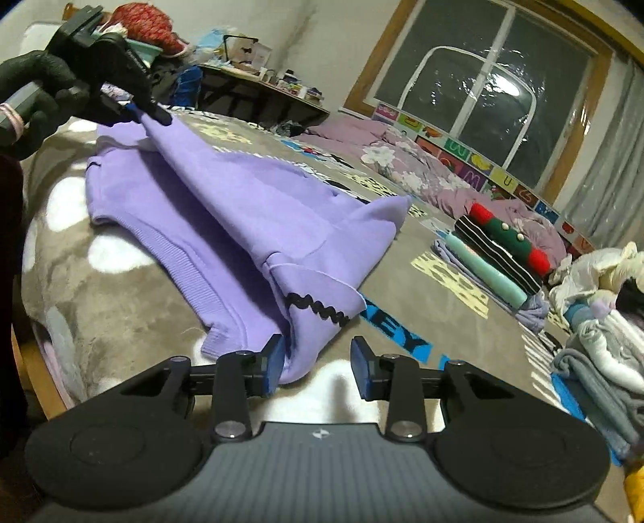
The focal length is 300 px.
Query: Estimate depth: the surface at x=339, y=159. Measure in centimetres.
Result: About 117.6 cm
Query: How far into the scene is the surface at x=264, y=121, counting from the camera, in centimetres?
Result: About 218.0 cm
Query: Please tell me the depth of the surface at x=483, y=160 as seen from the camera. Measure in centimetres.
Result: About 155.7 cm
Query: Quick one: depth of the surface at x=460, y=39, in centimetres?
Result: About 141.7 cm
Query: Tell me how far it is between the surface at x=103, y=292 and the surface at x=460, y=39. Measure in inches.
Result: About 91.7 in
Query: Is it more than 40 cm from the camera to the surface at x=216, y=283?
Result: Nope
